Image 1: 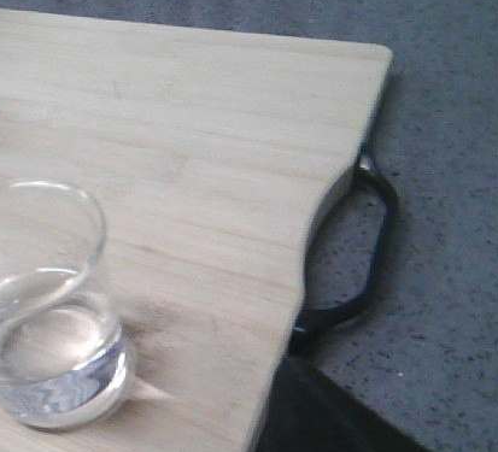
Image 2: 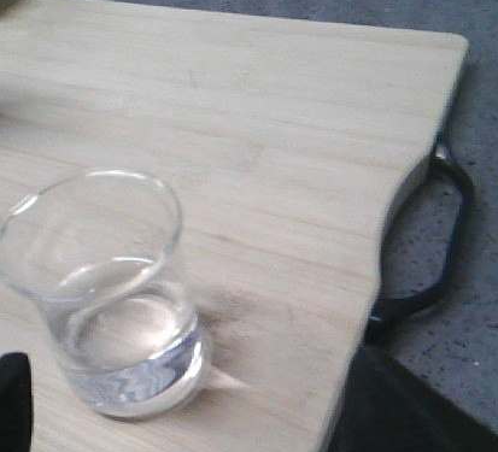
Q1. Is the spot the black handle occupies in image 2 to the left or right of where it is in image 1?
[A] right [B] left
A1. [A] right

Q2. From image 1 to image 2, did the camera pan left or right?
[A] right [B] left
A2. [B] left

